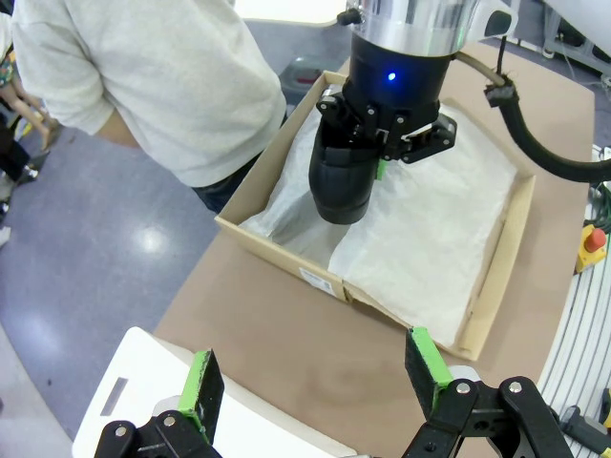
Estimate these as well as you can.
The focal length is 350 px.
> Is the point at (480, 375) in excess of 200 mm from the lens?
yes
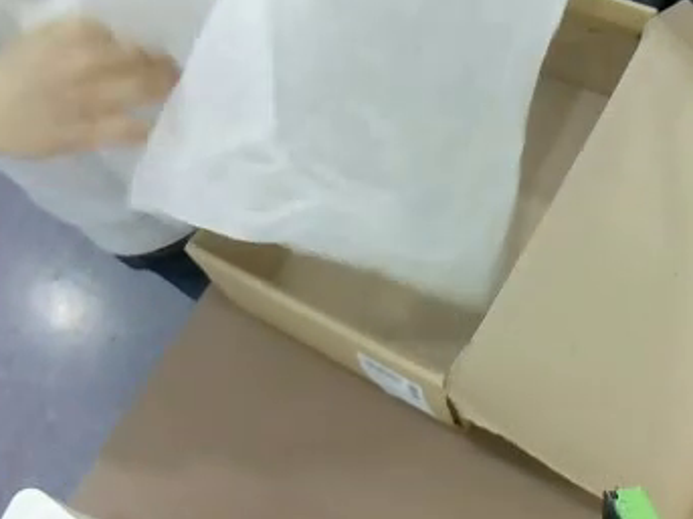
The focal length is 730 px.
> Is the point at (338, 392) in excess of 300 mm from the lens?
yes
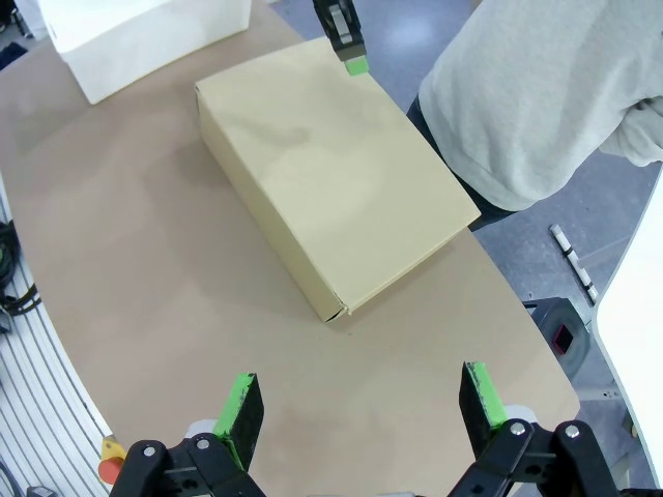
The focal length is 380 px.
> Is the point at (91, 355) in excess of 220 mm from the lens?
yes
